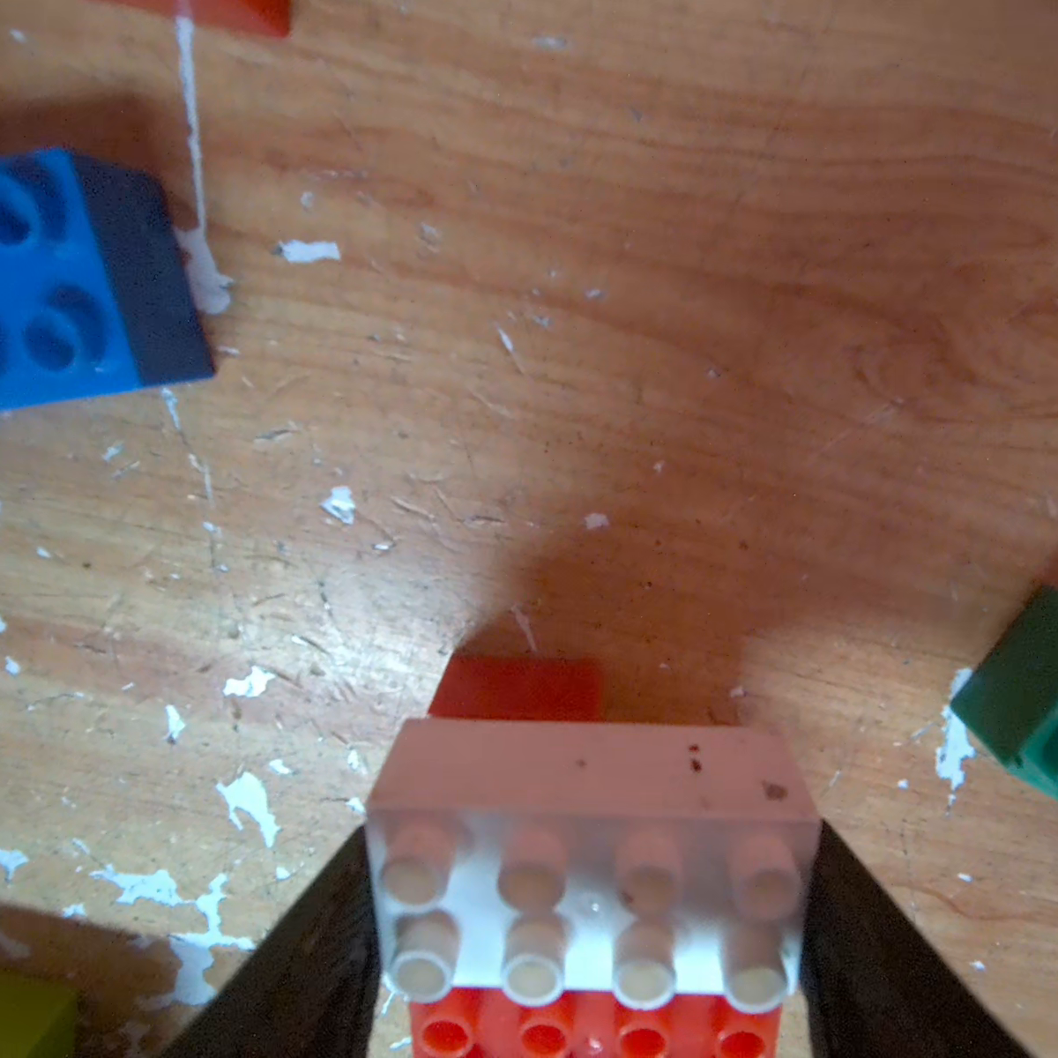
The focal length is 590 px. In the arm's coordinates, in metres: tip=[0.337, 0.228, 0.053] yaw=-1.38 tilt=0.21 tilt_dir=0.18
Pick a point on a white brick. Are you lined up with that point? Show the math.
White brick: at (582, 778)
Spot straight below the gripper: (599, 855)
Error right in the image ≈ -0.002 m
Error up in the image ≈ 0.021 m
Image right, in the arm's axes = (cos(yaw), sin(yaw)) = (cos(-1.38), sin(-1.38)) = (0.190, -0.982)
Image up, in the arm's axes = (-sin(yaw), cos(yaw)) = (0.982, 0.190)
Move = error right × image right + error up × image up = -0.002 × (0.190, -0.982) + 0.021 × (0.982, 0.190) = (0.020, 0.006) m
Goal = tip + move = (0.337, 0.228) + (0.020, 0.006) = (0.357, 0.234) m
Length of the move = √(0.020² + 0.006²) = 0.021 m
Lined up (within 0.02 m)? 0.021 ≥ 0.02, so no
